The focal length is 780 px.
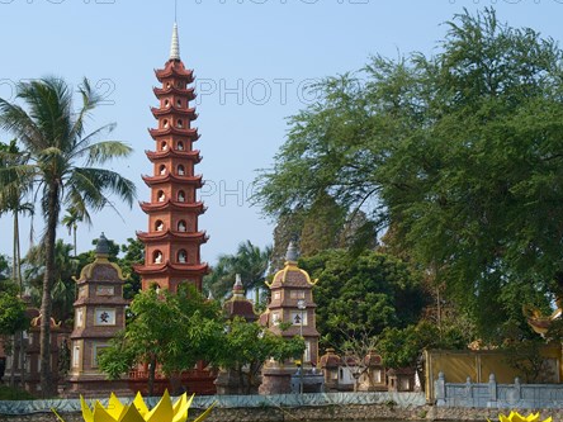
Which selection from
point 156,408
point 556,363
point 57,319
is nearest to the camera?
point 156,408

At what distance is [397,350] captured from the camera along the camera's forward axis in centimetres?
3531

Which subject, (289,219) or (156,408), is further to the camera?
(289,219)

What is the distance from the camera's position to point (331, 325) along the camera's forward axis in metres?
49.9

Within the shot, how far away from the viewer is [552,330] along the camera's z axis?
95.3 feet

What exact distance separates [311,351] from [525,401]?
14263 mm

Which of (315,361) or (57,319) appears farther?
(57,319)

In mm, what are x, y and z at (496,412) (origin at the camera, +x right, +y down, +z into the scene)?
(7592, 7125, 27190)

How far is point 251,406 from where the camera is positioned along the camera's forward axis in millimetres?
29301

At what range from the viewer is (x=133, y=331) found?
29119mm

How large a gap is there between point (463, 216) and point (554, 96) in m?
4.69

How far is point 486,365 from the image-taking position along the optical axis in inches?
1265

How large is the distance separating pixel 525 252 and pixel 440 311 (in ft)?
78.3

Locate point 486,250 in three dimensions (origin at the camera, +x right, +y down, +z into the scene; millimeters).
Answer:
(6689, 1282, 25261)

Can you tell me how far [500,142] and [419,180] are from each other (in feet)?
11.7

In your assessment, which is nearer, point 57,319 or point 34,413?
point 34,413

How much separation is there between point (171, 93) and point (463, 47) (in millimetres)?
20849

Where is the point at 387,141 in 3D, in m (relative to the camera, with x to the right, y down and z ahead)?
(3.37, -2.22, 24.82)

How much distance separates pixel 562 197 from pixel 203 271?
844 inches

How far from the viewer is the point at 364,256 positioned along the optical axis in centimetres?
5351

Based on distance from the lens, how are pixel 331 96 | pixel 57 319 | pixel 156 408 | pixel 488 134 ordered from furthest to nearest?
pixel 57 319
pixel 331 96
pixel 488 134
pixel 156 408

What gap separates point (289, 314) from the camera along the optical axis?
130 ft

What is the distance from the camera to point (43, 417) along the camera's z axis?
26.7 m
